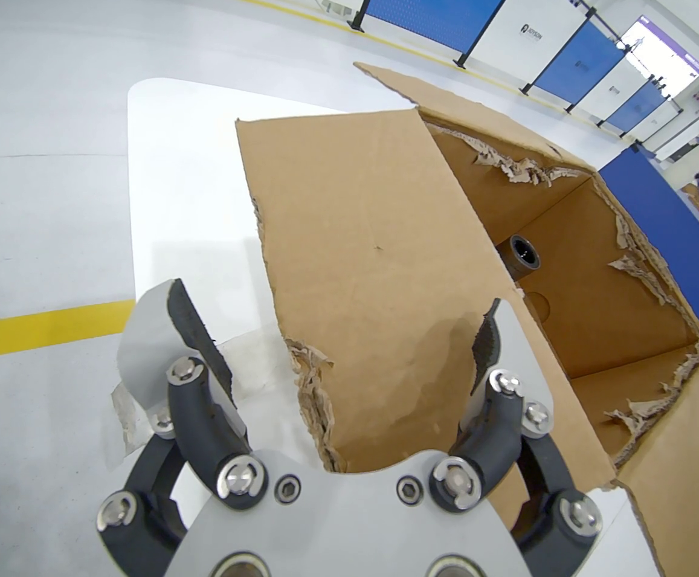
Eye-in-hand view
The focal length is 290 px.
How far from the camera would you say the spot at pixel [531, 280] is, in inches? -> Its depth is about 16.3 inches.
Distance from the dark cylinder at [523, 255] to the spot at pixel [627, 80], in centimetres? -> That's roughly 624.4 centimetres.
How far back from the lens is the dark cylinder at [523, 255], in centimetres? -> 35.6 centimetres.
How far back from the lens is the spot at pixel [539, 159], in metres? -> 0.286 metres or so.
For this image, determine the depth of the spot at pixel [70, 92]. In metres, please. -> About 1.054 metres.
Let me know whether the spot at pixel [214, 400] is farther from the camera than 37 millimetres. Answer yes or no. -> Yes
